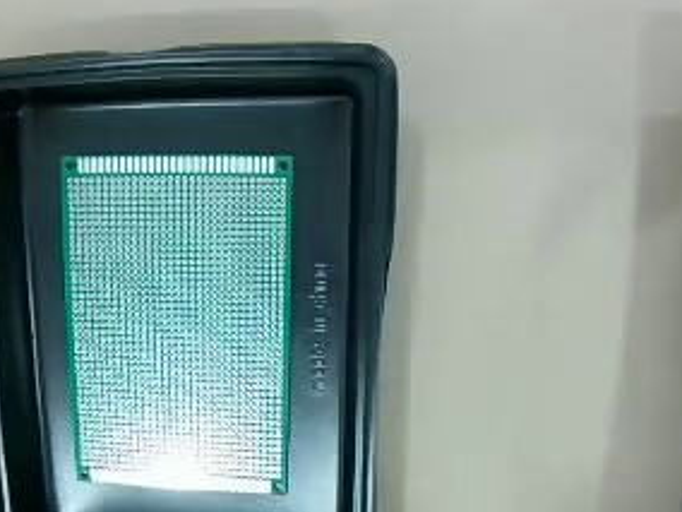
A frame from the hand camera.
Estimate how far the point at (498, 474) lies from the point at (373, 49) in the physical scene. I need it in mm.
153 millimeters

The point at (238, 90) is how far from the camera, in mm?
276 millimeters

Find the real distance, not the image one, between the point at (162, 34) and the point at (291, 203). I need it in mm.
72 millimeters

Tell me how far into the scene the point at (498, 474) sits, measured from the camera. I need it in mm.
295 millimeters

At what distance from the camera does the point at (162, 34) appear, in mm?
280 millimeters

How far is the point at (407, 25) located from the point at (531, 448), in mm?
151 millimeters

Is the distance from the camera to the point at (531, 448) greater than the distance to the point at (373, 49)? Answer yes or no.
yes

